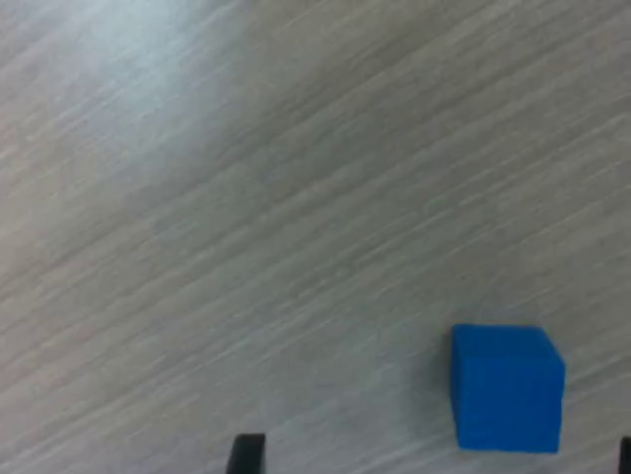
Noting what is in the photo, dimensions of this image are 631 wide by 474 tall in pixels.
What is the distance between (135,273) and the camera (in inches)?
7.30

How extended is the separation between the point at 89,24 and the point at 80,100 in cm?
2.1

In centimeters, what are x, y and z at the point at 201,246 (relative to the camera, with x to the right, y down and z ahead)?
(-3.4, 0.2, 18.1)

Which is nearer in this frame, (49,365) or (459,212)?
(459,212)

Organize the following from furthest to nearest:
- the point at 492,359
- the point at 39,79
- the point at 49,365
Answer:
1. the point at 49,365
2. the point at 39,79
3. the point at 492,359

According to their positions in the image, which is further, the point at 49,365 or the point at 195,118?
the point at 49,365

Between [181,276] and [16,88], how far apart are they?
0.072m

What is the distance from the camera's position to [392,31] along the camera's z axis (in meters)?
0.162

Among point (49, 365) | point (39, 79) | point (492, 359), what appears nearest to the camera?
point (492, 359)

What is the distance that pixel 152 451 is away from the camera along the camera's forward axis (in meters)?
0.199

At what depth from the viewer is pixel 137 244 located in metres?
0.183

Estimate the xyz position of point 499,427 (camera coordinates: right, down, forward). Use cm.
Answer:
(4.7, 4.8, 15.5)

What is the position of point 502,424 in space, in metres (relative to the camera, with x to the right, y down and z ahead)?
(0.048, 0.047, 0.155)

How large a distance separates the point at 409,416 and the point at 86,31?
0.483ft

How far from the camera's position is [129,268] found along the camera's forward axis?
18.5 cm

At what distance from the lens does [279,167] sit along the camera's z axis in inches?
6.83

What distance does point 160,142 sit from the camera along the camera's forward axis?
0.576ft

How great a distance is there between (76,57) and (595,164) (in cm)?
14.7

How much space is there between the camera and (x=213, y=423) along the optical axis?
0.637ft

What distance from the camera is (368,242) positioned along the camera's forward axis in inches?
6.92

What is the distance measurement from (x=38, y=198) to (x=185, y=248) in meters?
0.047

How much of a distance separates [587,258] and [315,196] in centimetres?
7.8

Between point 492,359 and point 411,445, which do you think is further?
point 411,445
